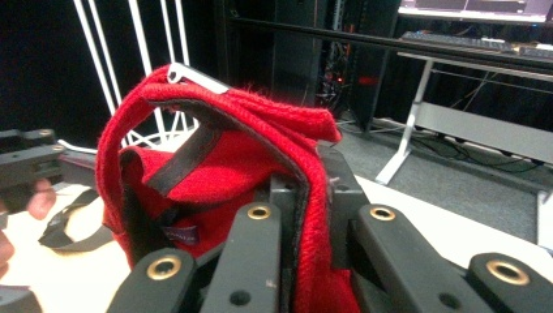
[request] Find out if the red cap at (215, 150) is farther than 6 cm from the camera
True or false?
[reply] true
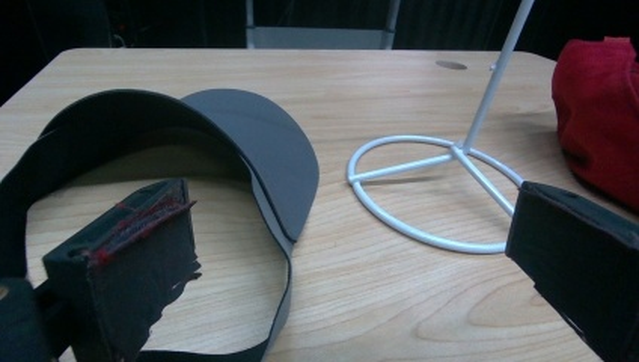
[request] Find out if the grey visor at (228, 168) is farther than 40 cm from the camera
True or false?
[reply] false
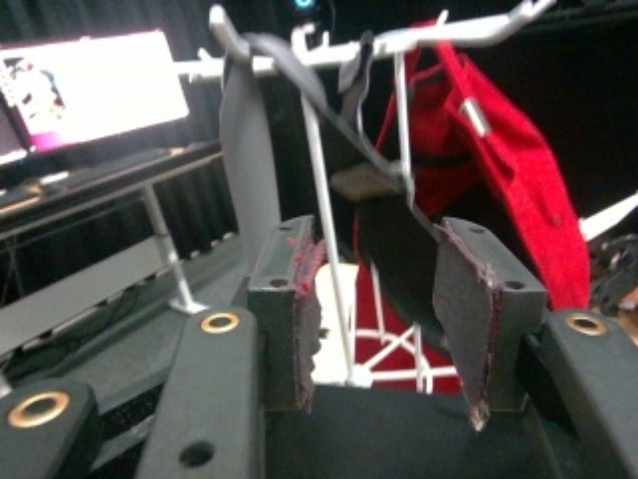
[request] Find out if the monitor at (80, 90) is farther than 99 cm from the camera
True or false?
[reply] true
